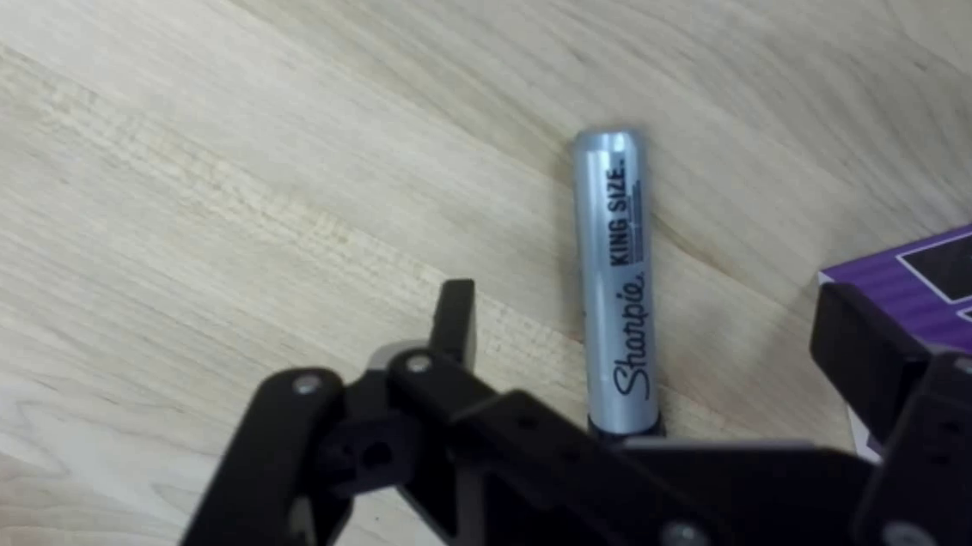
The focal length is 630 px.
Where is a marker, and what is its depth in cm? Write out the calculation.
Location: (611, 158)
Edges: (582, 286), (650, 282)
Size in the image = sqrt((650 - 582)**2 + (286 - 282)**2) = 68 px
Actual size ~ 1.9 cm
Distance = focal length * actual size / size in the image = 630 * 1.9 / 68 = 17.6 cm
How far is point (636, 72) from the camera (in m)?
0.181
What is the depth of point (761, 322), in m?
0.203
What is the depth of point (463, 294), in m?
0.144
